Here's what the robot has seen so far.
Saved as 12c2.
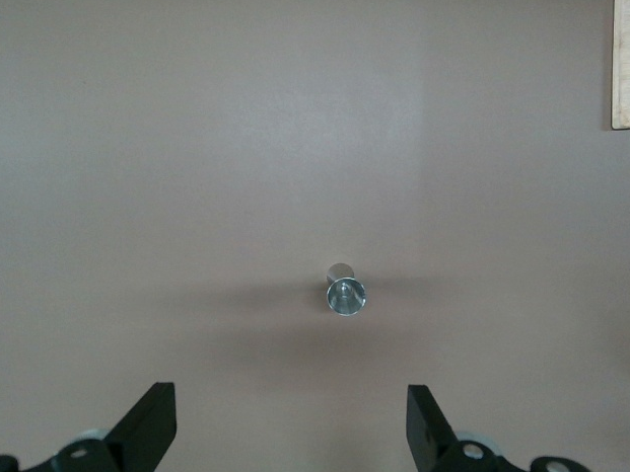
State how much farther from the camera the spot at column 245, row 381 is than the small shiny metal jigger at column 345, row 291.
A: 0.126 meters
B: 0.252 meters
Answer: A
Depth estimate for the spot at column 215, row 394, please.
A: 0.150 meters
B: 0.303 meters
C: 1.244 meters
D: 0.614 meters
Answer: D
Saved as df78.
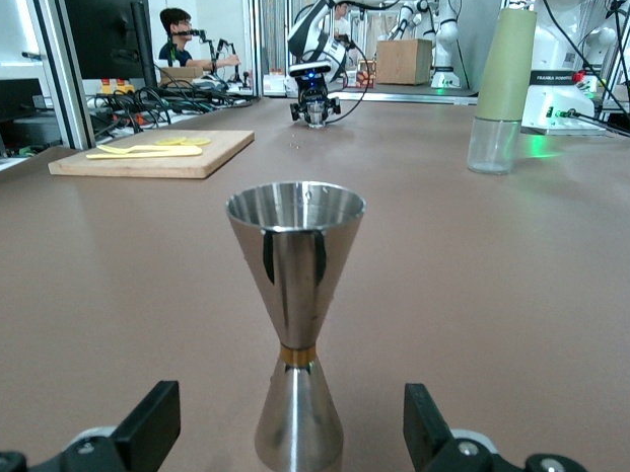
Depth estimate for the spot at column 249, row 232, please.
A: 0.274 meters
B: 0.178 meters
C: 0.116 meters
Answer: C
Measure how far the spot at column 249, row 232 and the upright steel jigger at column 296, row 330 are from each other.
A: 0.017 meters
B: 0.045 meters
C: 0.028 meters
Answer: B
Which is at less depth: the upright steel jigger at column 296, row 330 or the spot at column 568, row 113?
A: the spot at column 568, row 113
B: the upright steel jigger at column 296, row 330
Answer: B
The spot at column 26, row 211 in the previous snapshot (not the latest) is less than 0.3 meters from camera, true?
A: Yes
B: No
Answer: B
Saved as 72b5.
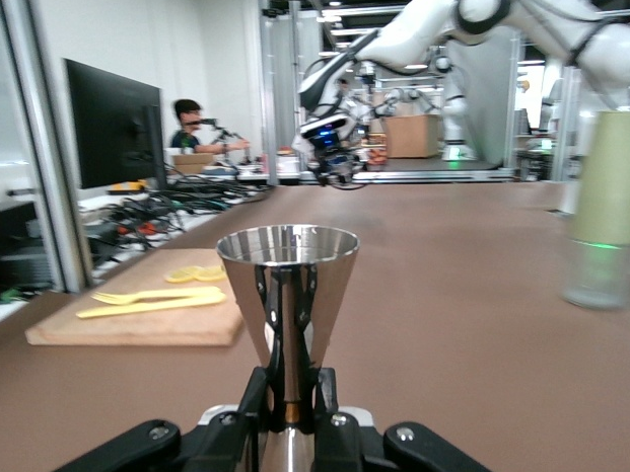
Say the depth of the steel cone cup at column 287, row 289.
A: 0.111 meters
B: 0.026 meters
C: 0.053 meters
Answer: A
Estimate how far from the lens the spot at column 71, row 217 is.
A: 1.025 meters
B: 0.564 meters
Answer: B
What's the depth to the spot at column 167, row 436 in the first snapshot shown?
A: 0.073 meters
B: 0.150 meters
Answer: B
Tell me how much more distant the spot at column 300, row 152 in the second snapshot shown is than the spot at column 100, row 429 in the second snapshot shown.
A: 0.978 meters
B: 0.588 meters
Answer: B
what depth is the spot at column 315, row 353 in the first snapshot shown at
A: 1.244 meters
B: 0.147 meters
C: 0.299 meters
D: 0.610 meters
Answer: D
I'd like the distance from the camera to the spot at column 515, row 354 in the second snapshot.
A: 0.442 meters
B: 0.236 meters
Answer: B
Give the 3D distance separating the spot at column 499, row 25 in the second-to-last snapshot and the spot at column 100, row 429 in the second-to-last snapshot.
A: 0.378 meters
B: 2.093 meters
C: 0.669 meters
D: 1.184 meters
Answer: C
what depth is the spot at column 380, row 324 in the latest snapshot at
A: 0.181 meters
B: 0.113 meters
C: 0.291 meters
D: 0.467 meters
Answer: D
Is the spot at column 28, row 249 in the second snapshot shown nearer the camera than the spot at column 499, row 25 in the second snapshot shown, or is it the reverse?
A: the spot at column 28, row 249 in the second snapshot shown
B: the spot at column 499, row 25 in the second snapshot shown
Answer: A
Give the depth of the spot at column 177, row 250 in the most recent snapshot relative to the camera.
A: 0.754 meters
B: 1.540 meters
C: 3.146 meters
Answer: A
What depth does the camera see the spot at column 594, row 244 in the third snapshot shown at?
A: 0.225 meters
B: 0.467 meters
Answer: B
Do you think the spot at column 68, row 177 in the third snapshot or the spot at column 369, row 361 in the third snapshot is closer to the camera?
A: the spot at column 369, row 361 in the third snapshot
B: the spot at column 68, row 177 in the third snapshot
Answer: A
